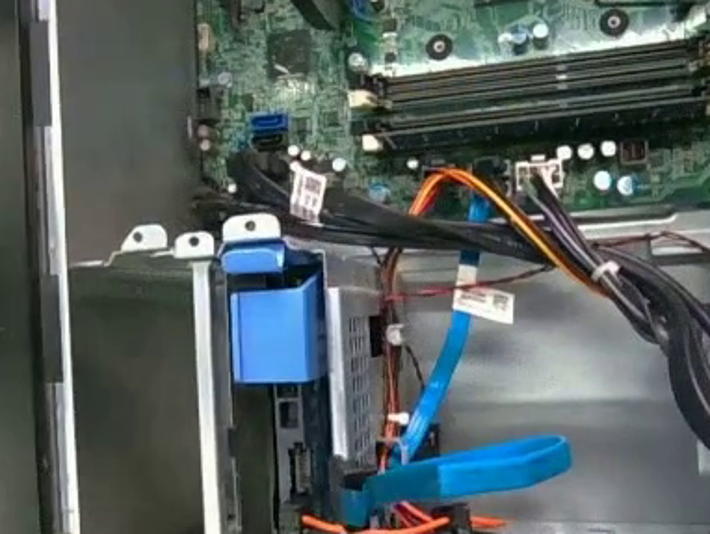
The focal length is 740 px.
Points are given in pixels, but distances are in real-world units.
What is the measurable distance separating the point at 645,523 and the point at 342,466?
195 mm

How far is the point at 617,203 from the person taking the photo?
32.6 centimetres

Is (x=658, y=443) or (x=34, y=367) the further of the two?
(x=658, y=443)

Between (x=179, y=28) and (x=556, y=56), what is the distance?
6.92 inches

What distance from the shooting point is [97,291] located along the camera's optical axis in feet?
0.896

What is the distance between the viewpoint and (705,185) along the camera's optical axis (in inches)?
12.60

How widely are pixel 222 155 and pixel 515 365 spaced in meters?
0.176

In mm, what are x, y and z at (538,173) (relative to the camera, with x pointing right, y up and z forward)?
(74, 38, 307)

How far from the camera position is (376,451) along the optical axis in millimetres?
268

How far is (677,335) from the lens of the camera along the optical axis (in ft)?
0.799

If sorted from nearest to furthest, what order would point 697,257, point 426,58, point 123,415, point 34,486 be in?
point 34,486 < point 123,415 < point 697,257 < point 426,58

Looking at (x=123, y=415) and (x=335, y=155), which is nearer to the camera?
(x=123, y=415)

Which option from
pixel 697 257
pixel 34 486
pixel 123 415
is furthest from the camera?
pixel 697 257

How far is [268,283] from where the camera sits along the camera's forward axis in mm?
215

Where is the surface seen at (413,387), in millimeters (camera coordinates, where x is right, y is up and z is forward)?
(28, -59, 356)

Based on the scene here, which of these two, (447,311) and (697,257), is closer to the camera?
(697,257)

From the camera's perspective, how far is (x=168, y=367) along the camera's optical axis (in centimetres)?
32.5

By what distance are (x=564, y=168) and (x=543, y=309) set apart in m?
0.066

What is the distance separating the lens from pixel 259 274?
0.213m

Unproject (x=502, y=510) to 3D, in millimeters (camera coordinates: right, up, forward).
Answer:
(71, -117, 351)

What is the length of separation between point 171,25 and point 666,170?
9.10 inches

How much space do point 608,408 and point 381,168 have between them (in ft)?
0.498

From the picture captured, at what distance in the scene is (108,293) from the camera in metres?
0.281
